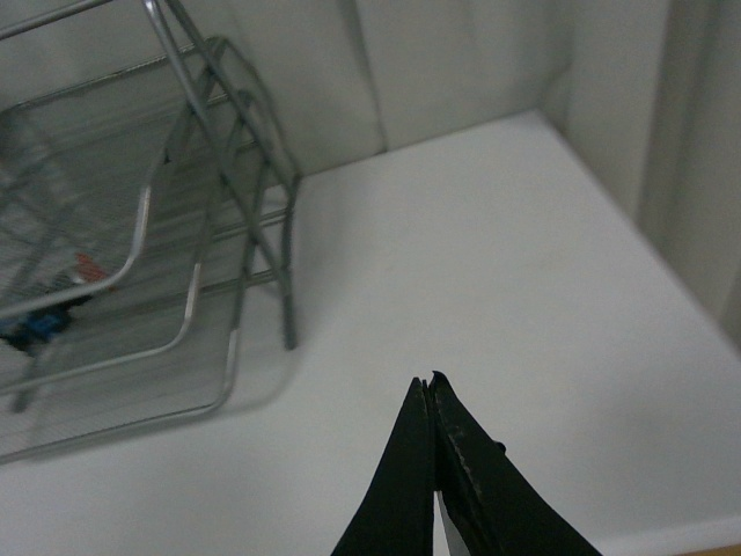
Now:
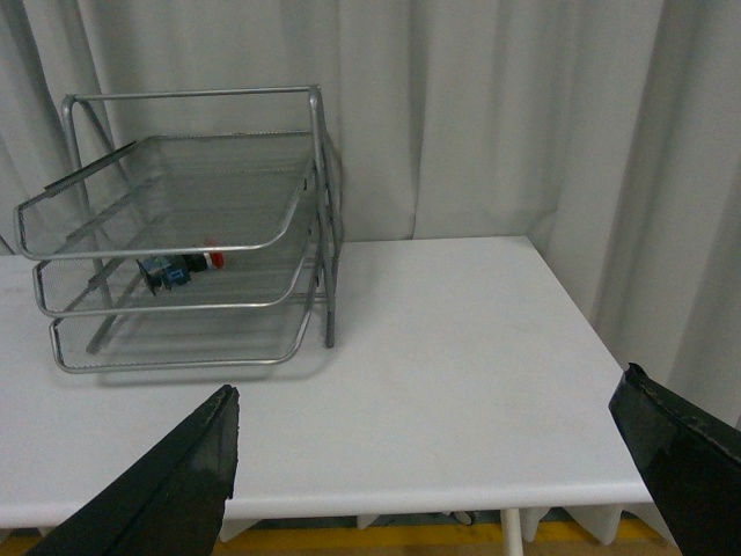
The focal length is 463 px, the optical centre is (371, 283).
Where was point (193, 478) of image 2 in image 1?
on the gripper
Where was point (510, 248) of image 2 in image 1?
[515, 135]
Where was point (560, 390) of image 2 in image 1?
[607, 360]
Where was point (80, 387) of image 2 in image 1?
[10, 461]
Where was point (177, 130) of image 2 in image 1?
[36, 90]
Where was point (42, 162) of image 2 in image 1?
out of view
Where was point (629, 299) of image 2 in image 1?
[688, 165]
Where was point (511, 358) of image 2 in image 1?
[532, 317]
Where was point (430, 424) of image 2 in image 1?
hidden
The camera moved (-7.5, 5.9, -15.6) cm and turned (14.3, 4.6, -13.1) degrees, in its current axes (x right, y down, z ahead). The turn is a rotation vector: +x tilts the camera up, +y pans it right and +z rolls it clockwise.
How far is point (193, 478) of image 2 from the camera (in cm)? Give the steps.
Same point in image 1: it moves with the camera, so can't triangulate
Estimated depth: about 7.8 cm
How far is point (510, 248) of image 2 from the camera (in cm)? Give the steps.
Same point in image 1: (515, 135)
Lens distortion: small
Corrected for the turn = (515, 135) rotated by (-14.3, -4.6, 13.1) degrees = (486, 286)
Parallax in y = 286 - 248 = 38 px
Pixels from centre = 286 - 283 = 3 px
Depth = (focal length * move down - pixels from centre * move ahead) / parallax = (463 * 5.9 - 3 * (-15.6)) / 38 = (2731.7 - (-46.8)) / 38 = 2778.5 / 38 = 73.1 cm
